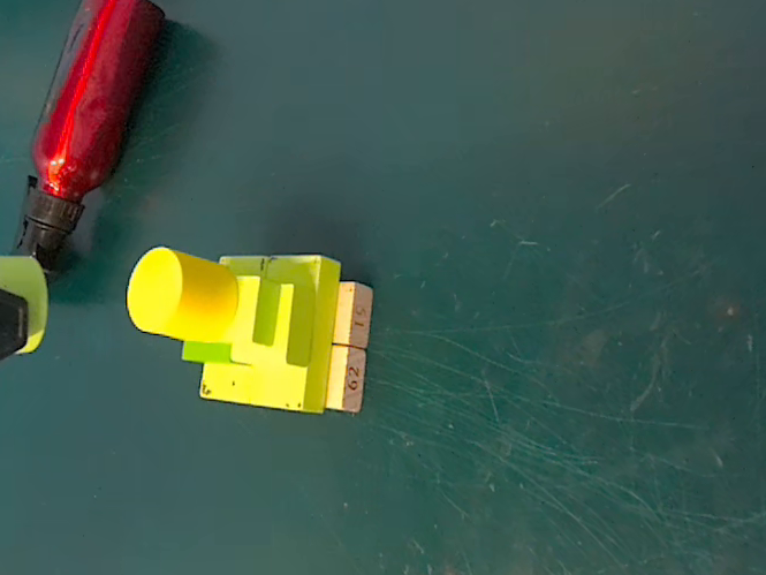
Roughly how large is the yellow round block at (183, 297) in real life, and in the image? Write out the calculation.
True span ≈ 4.2 cm
Edges: (129, 282), (235, 312)
Span in the image = √((235 − 129)² + (312 − 282)²) = 110 px
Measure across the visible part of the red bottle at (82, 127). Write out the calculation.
True span ≈ 4.5 cm
Edges: (43, 115), (122, 141)
Span in the image = √((122 − 43)² + (141 − 115)²) = 83 px
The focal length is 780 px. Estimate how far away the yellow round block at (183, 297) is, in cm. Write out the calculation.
Distance = focal length × true span / span in the image = 780 × 4.2 / 110 = 29.8 cm
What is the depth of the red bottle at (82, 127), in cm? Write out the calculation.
Distance = focal length × true span / span in the image = 780 × 4.5 / 83 = 42.3 cm
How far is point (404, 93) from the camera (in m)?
0.35
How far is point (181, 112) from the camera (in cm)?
44.6
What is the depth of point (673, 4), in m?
0.29
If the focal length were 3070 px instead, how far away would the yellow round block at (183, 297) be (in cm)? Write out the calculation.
Distance = focal length × true span / span in the image = 3070 × 4.2 / 110 = 117.2 cm
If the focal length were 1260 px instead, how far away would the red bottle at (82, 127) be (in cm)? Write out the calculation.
Distance = focal length × true span / span in the image = 1260 × 4.5 / 83 = 68.3 cm
